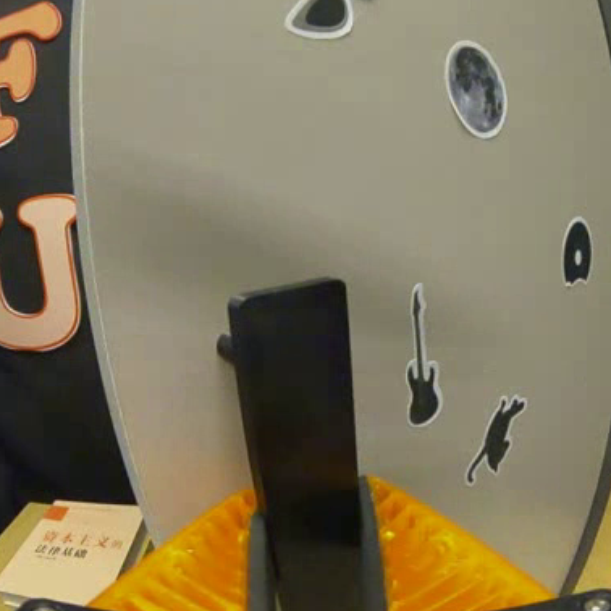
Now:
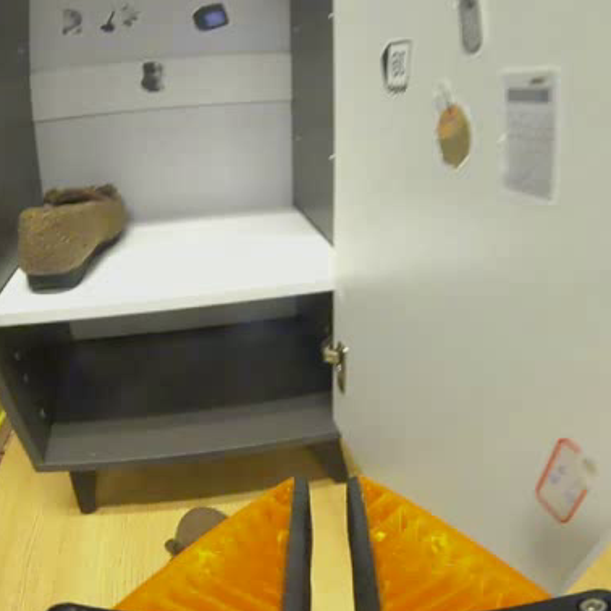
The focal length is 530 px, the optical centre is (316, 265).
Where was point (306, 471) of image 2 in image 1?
out of view
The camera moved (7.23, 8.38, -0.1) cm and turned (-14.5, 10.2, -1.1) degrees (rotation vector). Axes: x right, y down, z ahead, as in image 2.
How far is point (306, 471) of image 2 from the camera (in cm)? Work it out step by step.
In image 1: out of view, so can't triangulate
Depth by eye ≈ 58.2 cm
